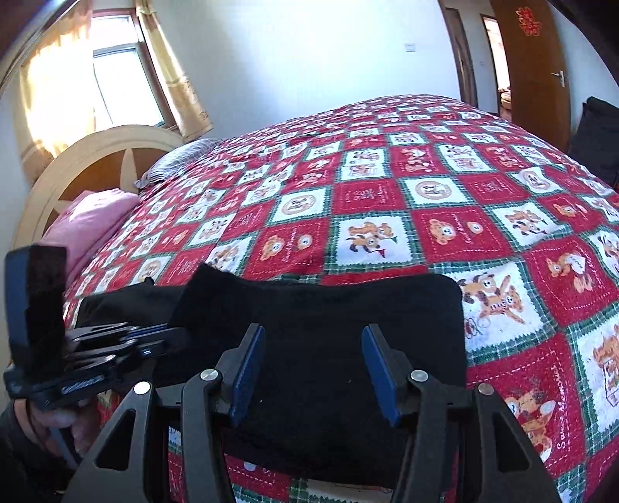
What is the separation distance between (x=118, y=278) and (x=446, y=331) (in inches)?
20.94

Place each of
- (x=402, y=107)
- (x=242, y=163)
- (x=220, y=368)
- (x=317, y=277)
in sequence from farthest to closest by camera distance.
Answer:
(x=402, y=107) > (x=242, y=163) > (x=317, y=277) > (x=220, y=368)

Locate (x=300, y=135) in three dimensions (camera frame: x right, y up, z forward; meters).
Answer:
(-0.040, 0.462, 0.746)

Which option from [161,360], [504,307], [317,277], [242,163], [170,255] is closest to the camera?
[504,307]

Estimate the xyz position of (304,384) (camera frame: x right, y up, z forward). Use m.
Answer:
(-0.005, -0.074, 0.137)

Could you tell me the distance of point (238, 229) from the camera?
353 mm

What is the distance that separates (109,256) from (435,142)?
87.2 centimetres

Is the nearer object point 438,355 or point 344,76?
point 438,355

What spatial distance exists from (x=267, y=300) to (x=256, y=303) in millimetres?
11

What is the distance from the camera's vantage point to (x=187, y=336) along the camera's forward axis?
167mm

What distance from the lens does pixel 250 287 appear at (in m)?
0.214

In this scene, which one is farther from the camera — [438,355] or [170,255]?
[170,255]

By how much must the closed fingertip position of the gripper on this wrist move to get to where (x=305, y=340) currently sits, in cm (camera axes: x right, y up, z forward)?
(-0.6, -1.4, 3.1)

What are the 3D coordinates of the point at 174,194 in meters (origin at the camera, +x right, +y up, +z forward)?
(-0.463, 0.242, 0.680)

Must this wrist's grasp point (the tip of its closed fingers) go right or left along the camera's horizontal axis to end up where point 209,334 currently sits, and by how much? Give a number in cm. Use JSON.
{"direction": "left", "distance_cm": 8.9}

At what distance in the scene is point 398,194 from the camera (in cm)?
29.2

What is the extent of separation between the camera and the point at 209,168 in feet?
2.544

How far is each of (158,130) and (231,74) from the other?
3.441 feet

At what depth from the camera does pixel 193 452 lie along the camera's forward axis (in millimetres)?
40

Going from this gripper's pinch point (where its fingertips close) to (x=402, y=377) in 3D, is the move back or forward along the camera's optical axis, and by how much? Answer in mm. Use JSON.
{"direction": "back", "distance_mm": 56}

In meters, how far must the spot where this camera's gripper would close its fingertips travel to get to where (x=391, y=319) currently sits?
0.053

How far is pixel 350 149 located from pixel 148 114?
6.324 feet

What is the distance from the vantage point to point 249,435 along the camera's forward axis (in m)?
0.124

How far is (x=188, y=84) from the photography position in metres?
1.317

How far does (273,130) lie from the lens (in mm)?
1025

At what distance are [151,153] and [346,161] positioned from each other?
1.543 metres

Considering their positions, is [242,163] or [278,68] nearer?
[242,163]
